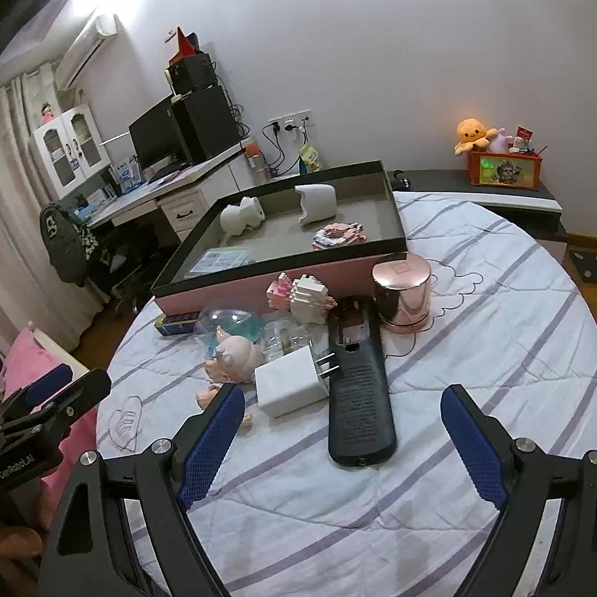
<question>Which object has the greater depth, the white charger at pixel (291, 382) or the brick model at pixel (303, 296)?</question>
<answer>The brick model</answer>
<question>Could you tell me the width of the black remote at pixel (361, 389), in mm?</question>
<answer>~42mm</answer>
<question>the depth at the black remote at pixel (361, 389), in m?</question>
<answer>~0.192m</answer>
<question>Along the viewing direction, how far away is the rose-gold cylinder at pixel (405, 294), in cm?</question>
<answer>~20.2cm</answer>
